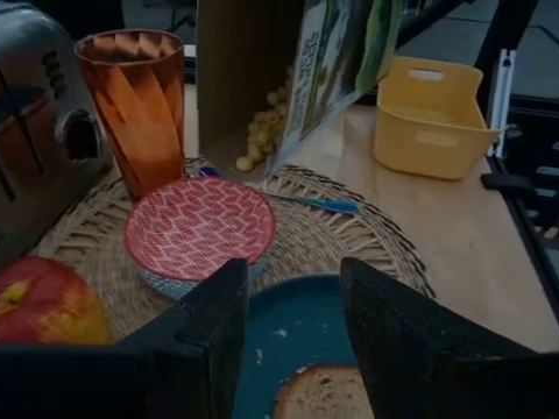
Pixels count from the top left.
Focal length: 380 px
The spot at pixel column 122, row 382 has a depth from the camera of 34 mm.
The spot at pixel column 377, row 254 is at a depth of 370 mm.
The spot at pixel column 207, row 90 lies at a distance from the spot at pixel column 522, row 68 of about 3908 mm.
The camera sees the spot at pixel column 383, row 185 at a depth of 466 mm.
The spot at pixel column 316, row 212 has a depth from the camera of 410 mm.
Looking through the camera, the spot at pixel column 522, row 68 is about 3308 mm away.
